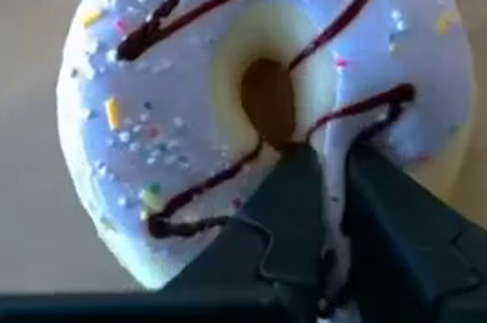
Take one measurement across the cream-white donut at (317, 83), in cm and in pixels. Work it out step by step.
Physical size ≈ 7.0 cm
Opposite edges: (59, 92), (473, 79)
Size in pixels = √((473 - 59)² + (92 - 79)²) = 414 px
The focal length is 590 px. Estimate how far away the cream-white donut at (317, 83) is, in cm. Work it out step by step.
Depth = focal length × physical size / size in pixels = 590 × 7.0 / 414 = 10.0 cm
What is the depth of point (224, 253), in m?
0.066
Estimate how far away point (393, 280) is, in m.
0.074
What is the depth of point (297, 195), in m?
0.083
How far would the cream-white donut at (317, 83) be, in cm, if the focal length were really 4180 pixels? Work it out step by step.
Depth = focal length × physical size / size in pixels = 4180 × 7.0 / 414 = 70.7 cm
